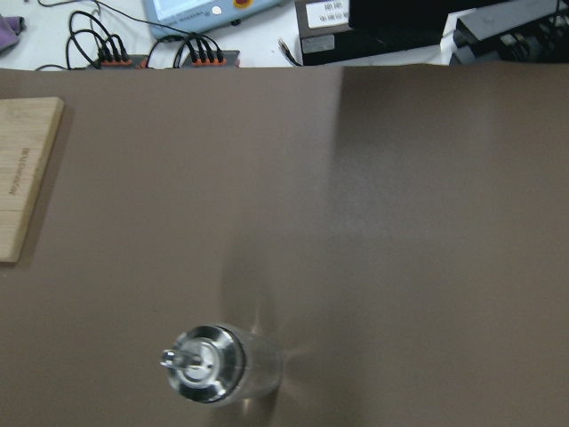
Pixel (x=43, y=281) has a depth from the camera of 0.502 m.
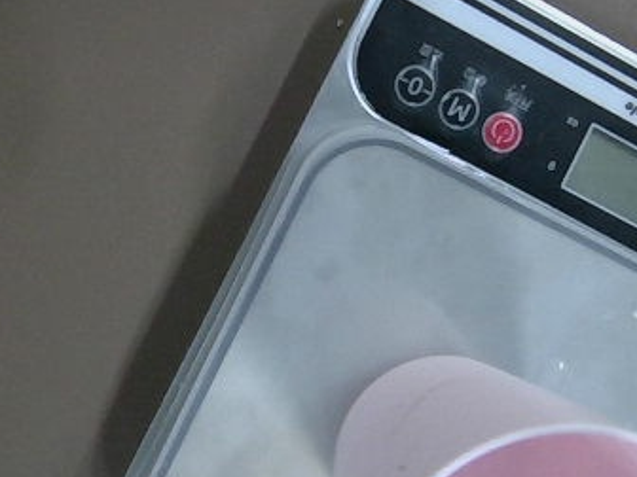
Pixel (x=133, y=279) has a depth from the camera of 0.266 m.
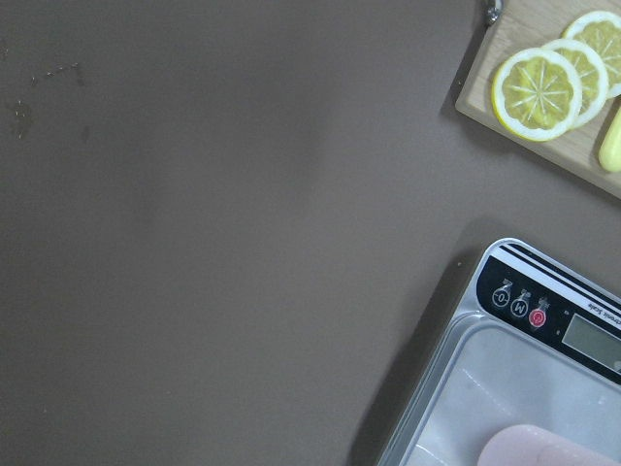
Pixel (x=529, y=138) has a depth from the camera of 0.286 m.
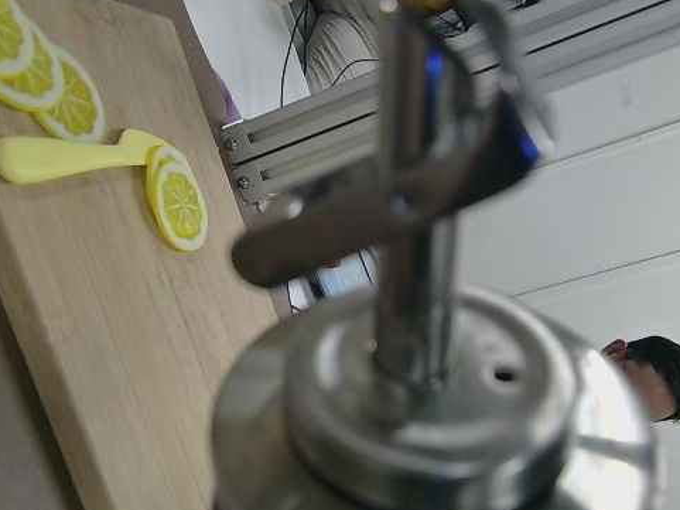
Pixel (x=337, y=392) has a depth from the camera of 0.134 m.
